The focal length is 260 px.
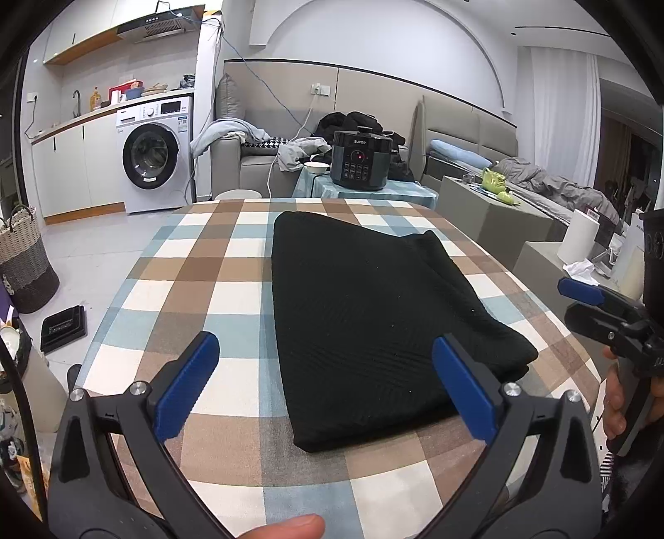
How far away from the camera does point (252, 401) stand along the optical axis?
0.20 meters

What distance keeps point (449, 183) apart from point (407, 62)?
2222 millimetres

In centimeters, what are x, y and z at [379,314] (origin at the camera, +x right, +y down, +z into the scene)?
(6.2, 5.9, 28.2)

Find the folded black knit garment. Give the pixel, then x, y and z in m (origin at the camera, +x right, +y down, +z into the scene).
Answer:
[373,307], at (0.057, 0.052, 0.292)

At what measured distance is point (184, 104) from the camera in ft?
4.49

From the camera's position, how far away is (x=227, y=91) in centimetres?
151.4

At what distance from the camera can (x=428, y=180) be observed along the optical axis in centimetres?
254.4

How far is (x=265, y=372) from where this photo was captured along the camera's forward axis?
234mm

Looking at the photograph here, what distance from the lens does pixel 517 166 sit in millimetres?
1933

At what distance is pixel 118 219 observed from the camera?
1.59 metres

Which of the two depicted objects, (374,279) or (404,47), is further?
(404,47)

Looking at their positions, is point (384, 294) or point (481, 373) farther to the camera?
point (384, 294)

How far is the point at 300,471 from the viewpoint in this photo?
0.15 metres

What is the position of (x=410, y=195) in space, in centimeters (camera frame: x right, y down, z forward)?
(42.8, -33.4, 120.5)

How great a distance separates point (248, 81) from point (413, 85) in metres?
1.80

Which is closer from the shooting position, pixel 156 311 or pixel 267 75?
pixel 156 311

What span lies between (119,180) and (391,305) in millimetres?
2234

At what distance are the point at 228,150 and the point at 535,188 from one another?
2.70m
